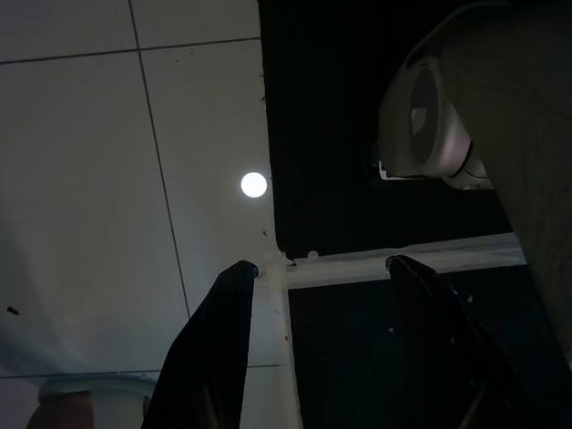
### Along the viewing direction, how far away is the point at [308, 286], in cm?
roughly 68.9 centimetres

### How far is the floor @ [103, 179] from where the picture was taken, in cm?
roughly 63.7 centimetres

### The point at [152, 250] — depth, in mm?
roughly 677 millimetres

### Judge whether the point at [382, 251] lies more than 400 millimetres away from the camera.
yes

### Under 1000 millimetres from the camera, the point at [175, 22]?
yes

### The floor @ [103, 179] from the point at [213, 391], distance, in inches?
roughly 25.6 inches

